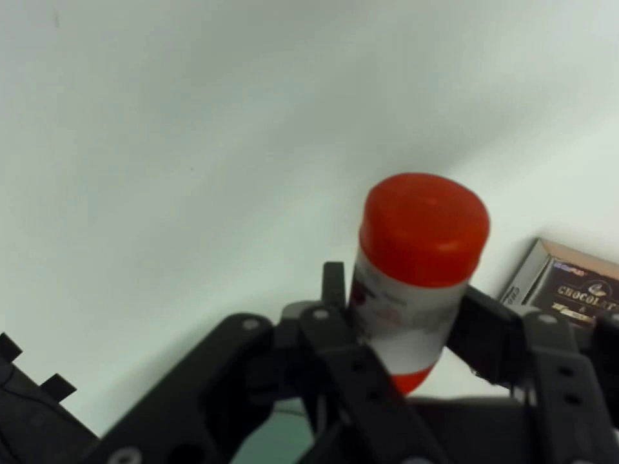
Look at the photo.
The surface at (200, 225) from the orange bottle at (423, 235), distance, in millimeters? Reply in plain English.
The distance separating the surface at (200, 225) and the orange bottle at (423, 235) is roughly 156 millimeters.
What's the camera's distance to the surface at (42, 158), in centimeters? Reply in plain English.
In camera coordinates, the surface at (42, 158) has a depth of 25 centimeters.
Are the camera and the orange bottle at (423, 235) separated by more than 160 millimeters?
nope
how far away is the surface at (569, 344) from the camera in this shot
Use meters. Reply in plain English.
The z-distance from the camera to the surface at (569, 344) is 0.11 meters.
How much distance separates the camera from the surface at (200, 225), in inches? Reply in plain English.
The camera is separated from the surface at (200, 225) by 10 inches.
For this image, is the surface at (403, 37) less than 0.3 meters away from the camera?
yep
